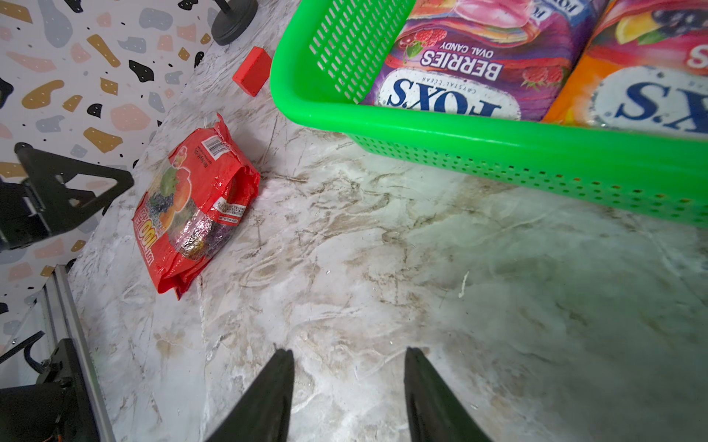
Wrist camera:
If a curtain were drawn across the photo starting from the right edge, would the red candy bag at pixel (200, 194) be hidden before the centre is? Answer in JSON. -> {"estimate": "no"}
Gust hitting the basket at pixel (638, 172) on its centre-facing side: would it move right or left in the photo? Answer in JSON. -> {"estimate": "right"}
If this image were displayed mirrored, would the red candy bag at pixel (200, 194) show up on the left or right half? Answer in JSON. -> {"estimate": "right"}
